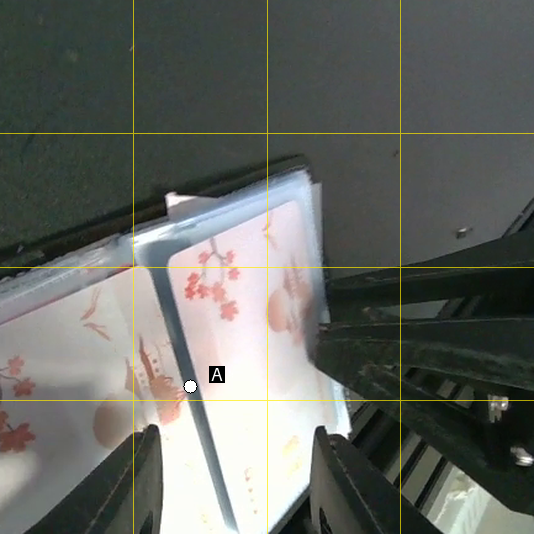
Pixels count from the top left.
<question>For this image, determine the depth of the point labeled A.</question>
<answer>about 11.8 cm</answer>
